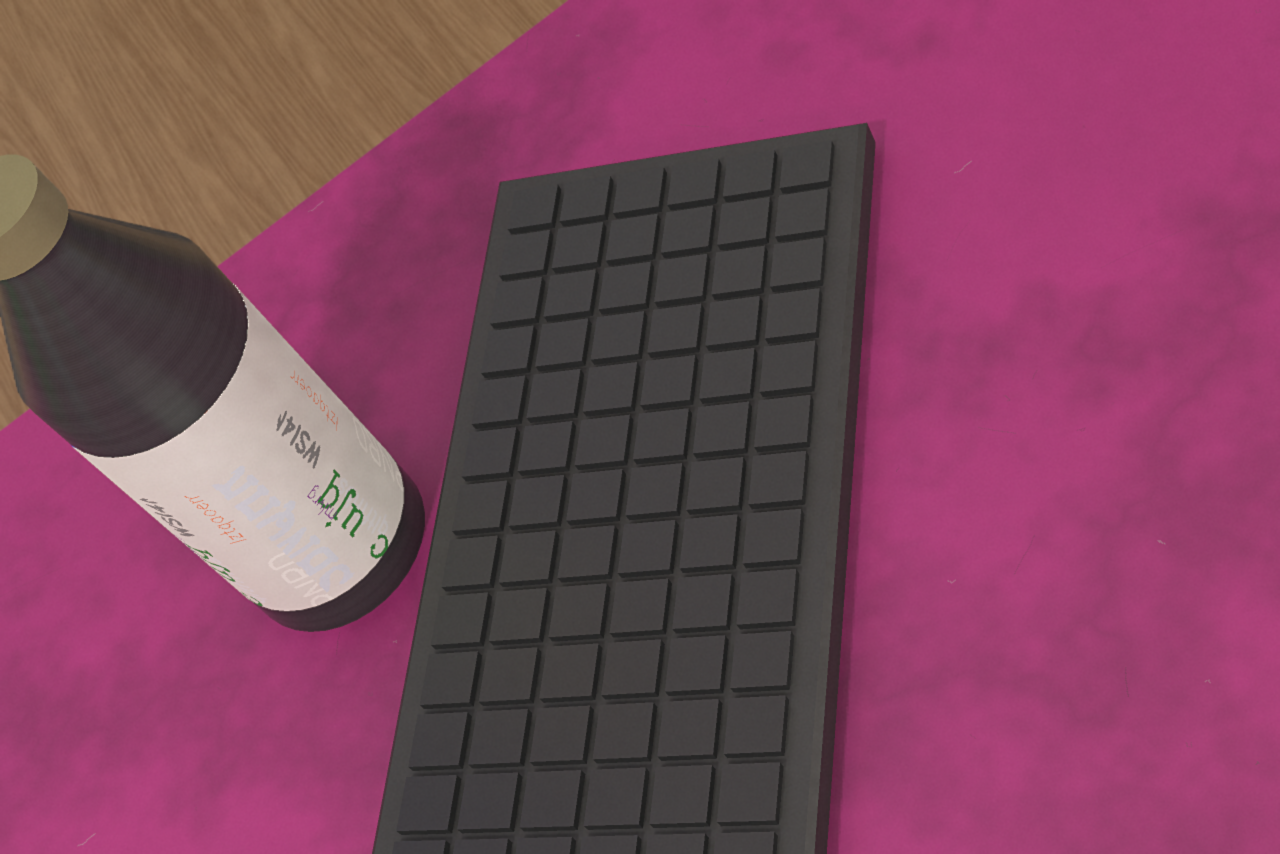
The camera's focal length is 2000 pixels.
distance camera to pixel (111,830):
61.5 cm.
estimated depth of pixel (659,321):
61.7 cm.
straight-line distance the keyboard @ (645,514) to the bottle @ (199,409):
13.1 cm.
